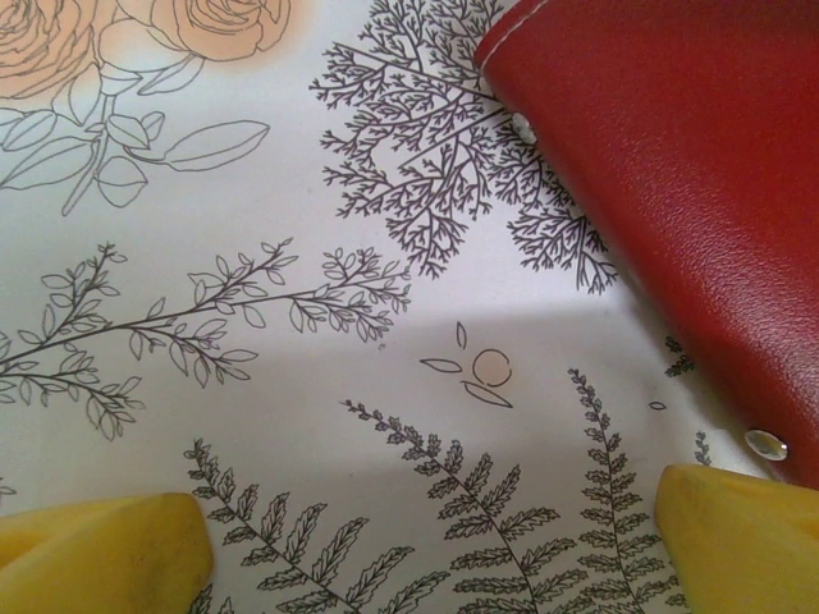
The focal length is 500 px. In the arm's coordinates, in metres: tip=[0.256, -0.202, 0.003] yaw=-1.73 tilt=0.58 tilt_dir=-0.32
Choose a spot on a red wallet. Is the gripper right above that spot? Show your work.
Red wallet: pixel (669, 109)
Where the gripper would land: (423, 490)
Gap right in the picture ≈ 0.042 m
Gap up in the picture ≈ 0.066 m
Picture right, in the arm's axes = (cos(yaw), sin(yaw)) = (cos(-1.73), sin(-1.73)) = (-0.159, -0.987)
Picture up, in the arm's axes = (-sin(yaw), cos(yaw)) = (0.987, -0.159)
Move = gap right * picture right + gap up * picture up = 0.042 * (-0.159, -0.987) + 0.066 * (0.987, -0.159) = (0.058, -0.052) m
New position = tip + move = (0.256, -0.202) + (0.058, -0.052) = (0.314, -0.254) m
Distance to move = sqrt(0.058^2 + (-0.052)^2) = 0.078 m
Lined up (within 0.02 m)? 0.078 >= 0.02, so no
